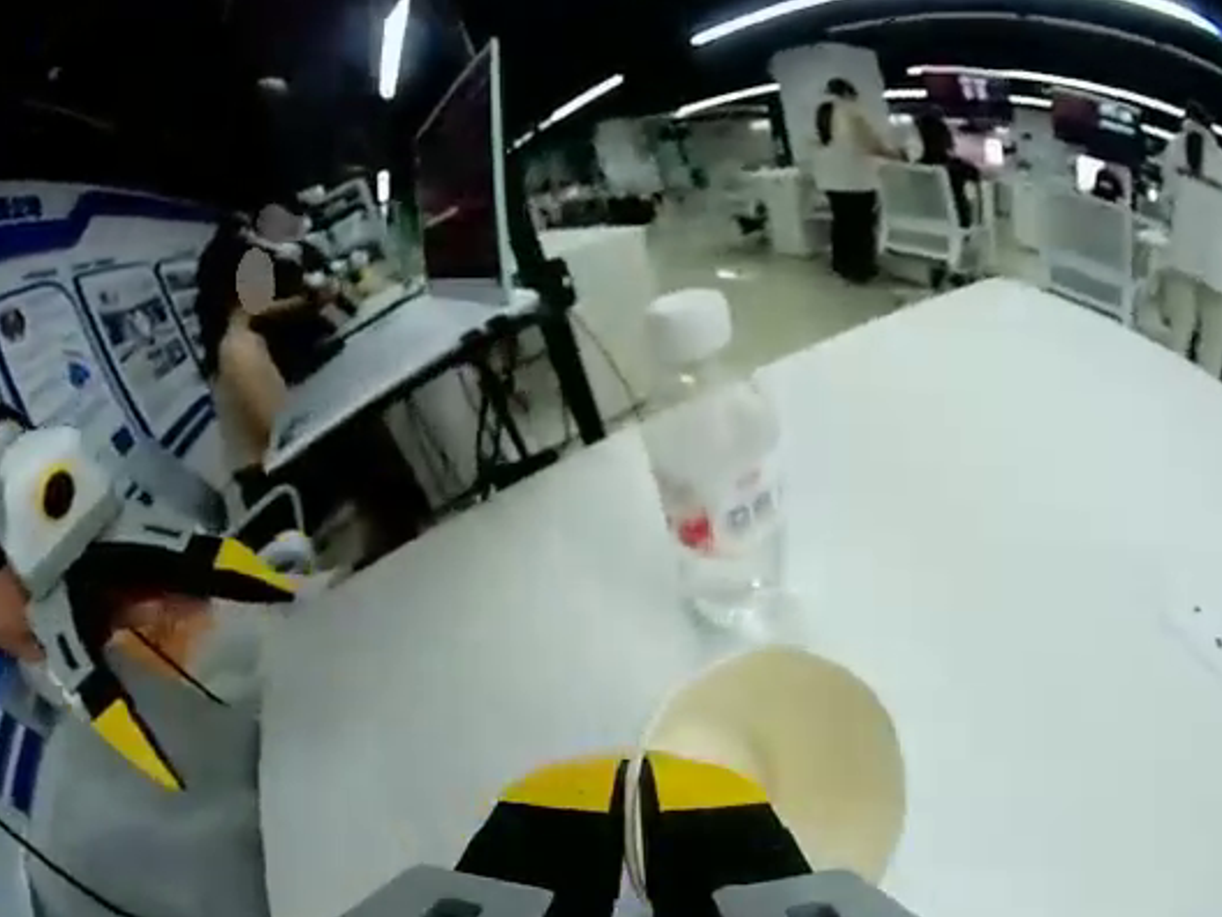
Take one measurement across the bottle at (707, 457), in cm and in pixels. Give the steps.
True span ≈ 5.5 cm
Endpoints: (652, 461), (779, 454)
Apparent span = √((779 − 652)² + (461 − 454)²) = 127 px
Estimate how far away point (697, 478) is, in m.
0.198
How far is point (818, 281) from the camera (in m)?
2.688
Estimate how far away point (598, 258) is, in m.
1.492
